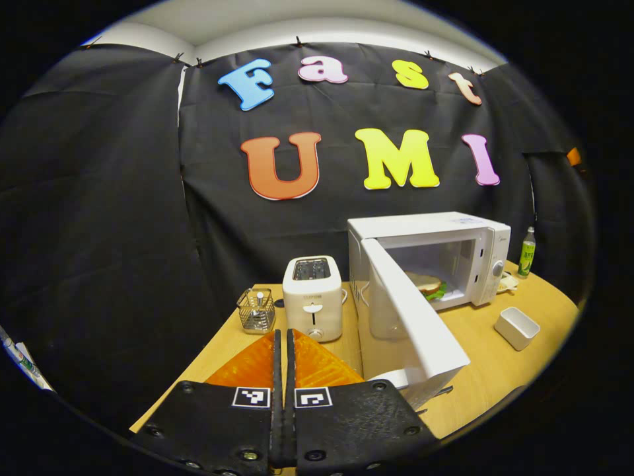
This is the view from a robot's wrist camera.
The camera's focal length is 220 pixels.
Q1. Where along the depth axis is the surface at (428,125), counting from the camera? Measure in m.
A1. about 0.737 m

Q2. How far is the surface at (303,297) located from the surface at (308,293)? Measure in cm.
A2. about 1.2 cm

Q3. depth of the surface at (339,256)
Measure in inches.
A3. about 31.2 in

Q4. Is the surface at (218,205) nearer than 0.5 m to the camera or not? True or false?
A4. false

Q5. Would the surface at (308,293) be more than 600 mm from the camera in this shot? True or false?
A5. false

